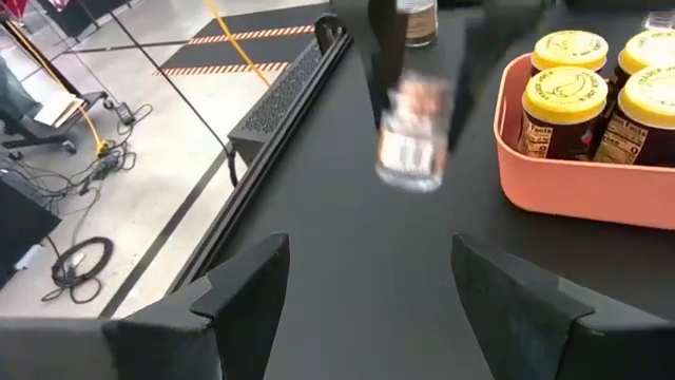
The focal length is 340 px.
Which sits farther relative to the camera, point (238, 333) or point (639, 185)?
point (639, 185)

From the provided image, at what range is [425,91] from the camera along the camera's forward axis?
188 mm

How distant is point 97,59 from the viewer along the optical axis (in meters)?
3.488

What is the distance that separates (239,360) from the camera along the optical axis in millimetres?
68

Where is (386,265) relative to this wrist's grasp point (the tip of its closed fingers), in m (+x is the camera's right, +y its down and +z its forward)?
(0.031, 0.045, 0.196)

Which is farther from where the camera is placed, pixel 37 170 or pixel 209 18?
pixel 209 18

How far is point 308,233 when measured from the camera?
35.1 cm

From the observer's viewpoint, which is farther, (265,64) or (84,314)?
(265,64)

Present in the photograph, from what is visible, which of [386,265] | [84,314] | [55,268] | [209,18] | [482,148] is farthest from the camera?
[209,18]

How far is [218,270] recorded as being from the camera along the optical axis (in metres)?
0.079

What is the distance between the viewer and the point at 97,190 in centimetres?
203.0

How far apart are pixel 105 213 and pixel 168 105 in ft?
3.231

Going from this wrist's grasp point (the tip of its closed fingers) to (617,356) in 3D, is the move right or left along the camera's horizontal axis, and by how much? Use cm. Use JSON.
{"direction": "right", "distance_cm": 3.1}

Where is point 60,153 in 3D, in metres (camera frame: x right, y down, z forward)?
(-2.012, -0.288, 2.432)

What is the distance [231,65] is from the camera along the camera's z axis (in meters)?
2.638

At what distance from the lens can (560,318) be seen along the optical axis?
6.1 centimetres

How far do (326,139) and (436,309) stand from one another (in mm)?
253

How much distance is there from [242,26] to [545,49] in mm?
3351

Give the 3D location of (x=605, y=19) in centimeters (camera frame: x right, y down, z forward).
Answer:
(35.2, -23.1, 44.8)

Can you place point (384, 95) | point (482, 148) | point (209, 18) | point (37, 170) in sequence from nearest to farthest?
point (384, 95)
point (482, 148)
point (37, 170)
point (209, 18)

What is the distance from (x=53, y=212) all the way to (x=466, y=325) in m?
2.476

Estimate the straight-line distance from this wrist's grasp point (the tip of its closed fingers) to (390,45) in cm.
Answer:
13.4

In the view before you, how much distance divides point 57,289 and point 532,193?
2044mm

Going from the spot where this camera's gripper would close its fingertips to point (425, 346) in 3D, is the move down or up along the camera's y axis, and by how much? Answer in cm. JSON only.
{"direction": "down", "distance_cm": 9.5}

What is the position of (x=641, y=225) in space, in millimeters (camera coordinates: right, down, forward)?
(233, 24, 261)

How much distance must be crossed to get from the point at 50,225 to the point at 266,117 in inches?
66.47

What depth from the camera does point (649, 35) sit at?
24.7 cm
